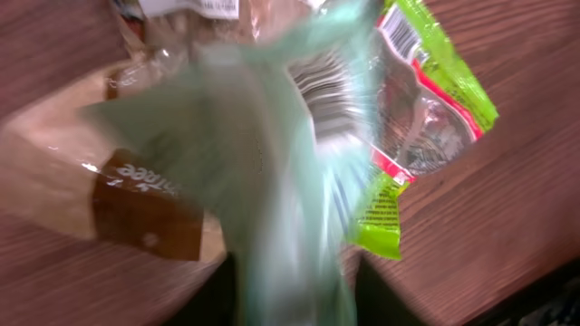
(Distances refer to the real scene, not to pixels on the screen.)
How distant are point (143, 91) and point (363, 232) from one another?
0.623 feet

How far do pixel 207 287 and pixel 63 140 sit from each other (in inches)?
6.17

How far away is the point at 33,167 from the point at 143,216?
0.238 feet

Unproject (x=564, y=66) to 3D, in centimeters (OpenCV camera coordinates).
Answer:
(26.9, -9.7, 28.8)

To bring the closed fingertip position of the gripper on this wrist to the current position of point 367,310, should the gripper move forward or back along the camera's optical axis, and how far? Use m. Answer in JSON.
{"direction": "back", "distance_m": 0.032}

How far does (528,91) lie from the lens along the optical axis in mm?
284

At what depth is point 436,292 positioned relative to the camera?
0.325 meters

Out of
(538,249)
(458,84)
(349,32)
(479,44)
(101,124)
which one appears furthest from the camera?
(538,249)

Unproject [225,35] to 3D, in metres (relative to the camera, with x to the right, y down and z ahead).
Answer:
(-0.041, -0.078, 0.178)

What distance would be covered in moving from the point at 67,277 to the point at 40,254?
25mm

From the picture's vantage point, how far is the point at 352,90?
0.640 feet

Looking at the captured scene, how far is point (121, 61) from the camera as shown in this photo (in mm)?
187

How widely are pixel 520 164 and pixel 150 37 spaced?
360 millimetres

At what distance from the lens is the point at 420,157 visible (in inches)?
8.61

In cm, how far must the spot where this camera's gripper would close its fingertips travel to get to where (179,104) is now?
12.3

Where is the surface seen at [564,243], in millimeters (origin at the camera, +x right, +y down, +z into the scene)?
(342, 99, 366)

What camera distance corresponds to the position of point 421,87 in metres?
0.212

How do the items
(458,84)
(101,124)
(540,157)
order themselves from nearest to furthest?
(101,124)
(458,84)
(540,157)

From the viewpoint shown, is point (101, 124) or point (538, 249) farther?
point (538, 249)

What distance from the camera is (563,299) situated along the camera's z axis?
14.11 inches

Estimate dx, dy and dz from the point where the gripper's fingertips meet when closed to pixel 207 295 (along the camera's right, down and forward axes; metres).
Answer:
(-0.018, -0.005, -0.030)

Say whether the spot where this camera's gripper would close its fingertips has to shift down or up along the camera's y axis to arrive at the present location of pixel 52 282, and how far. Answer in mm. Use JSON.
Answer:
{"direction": "down", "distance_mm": 52}

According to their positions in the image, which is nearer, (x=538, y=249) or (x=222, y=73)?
(x=222, y=73)

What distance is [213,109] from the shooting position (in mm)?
170

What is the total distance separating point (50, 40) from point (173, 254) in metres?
0.150

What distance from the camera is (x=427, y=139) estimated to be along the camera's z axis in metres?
0.217

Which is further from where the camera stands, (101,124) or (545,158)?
(545,158)
